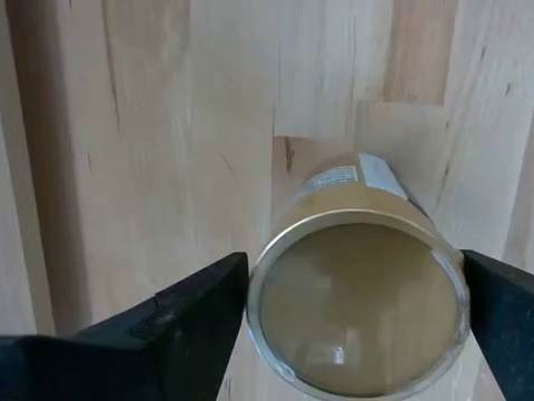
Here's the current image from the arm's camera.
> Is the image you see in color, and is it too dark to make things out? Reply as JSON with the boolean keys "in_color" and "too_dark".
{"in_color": true, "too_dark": false}
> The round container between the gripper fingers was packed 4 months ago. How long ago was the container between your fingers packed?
4 months ago
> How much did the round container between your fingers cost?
I can't tell its price from the photo.
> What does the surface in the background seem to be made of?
It seems to be made of light-colored wood.
